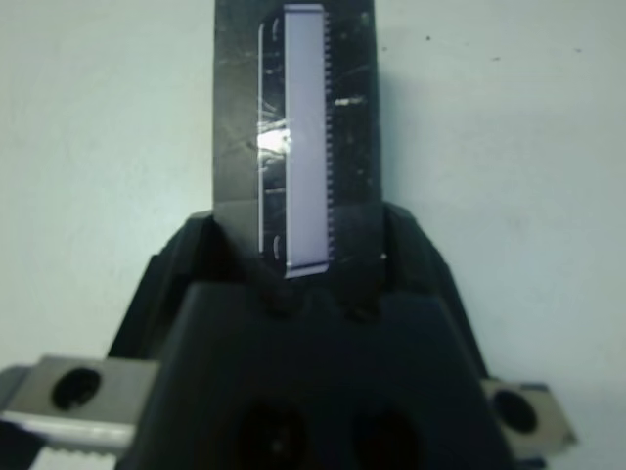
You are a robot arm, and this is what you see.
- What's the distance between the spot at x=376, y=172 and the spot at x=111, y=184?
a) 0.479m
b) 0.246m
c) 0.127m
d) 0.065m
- c)
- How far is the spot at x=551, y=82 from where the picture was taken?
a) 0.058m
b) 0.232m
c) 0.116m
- c)
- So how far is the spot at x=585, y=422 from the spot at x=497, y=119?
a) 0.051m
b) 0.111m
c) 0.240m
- b)
